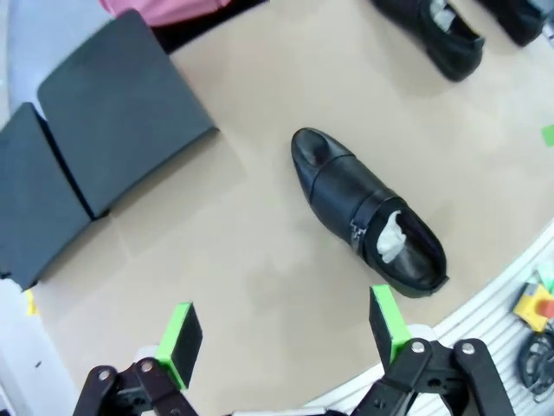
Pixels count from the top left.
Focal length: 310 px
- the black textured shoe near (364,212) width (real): 8.3 cm
